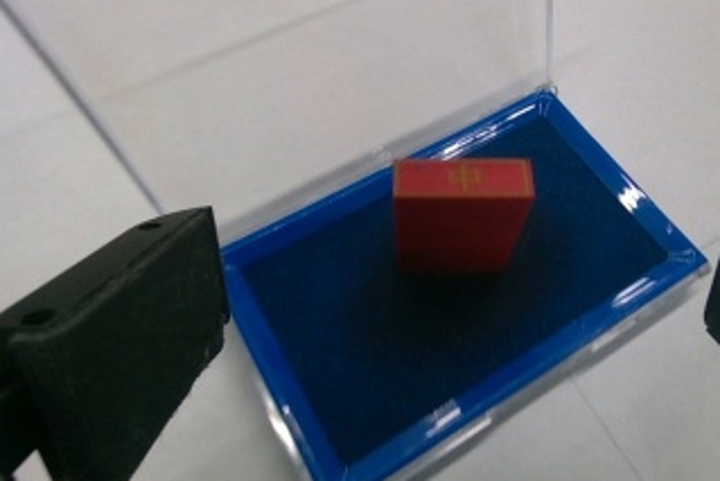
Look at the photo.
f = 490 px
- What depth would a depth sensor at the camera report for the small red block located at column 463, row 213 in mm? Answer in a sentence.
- The small red block located at column 463, row 213 has a depth from the camera of 123 millimetres.
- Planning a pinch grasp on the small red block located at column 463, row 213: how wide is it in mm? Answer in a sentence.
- A grasp on the small red block located at column 463, row 213 requires a jaw opening of about 33 millimetres.
